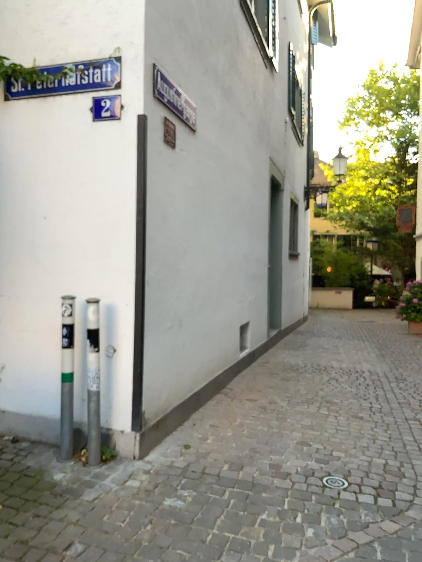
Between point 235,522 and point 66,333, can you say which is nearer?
point 235,522

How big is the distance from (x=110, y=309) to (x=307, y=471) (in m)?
1.60

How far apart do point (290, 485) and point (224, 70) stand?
13.1 feet

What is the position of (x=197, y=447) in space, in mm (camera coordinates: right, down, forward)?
(-82, 1164, 3186)

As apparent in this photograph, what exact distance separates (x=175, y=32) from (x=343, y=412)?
3.43 meters

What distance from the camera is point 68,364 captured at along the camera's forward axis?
10.3 ft

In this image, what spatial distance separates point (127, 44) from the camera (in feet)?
9.99

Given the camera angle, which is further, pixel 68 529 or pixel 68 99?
pixel 68 99

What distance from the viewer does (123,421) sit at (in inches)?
118

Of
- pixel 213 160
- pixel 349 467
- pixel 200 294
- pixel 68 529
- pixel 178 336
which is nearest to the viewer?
pixel 68 529

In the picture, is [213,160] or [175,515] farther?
[213,160]

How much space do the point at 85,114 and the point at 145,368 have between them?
1.72m

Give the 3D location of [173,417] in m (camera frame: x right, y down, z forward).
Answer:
(-0.28, 1.10, 3.65)

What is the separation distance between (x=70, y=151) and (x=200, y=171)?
1327mm

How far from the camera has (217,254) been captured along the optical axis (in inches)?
188

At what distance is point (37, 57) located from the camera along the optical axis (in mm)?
3207

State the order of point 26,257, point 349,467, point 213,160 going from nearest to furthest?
point 349,467, point 26,257, point 213,160

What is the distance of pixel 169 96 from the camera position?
3436mm

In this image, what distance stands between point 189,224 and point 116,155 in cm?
104

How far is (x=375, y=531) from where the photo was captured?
230 cm

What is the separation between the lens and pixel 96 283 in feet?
10.2

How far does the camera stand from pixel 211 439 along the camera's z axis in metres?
3.37

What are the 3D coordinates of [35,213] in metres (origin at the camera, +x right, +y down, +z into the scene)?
(-1.19, -0.42, 3.24)
